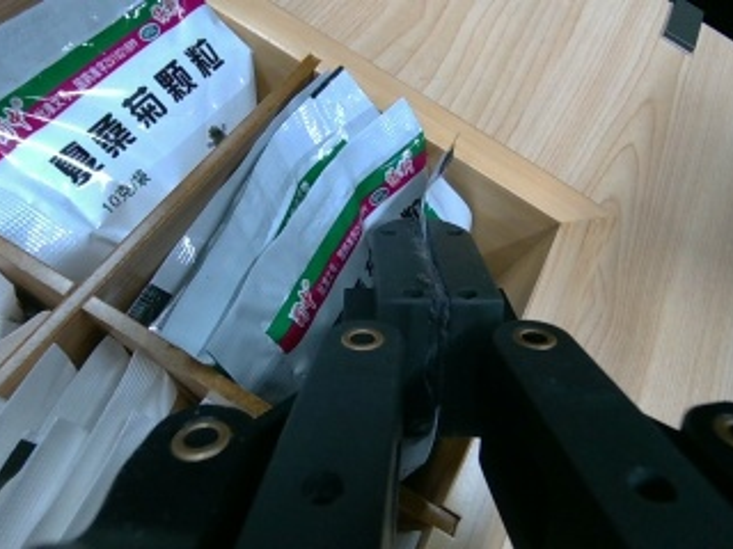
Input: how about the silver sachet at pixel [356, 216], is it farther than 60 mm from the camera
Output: yes
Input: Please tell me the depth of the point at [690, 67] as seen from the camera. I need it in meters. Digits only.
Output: 0.281
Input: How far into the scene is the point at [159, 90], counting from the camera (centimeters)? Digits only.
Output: 10.5
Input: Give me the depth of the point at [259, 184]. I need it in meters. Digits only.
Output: 0.097
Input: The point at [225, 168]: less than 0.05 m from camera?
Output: no
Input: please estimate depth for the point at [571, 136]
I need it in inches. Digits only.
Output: 9.2
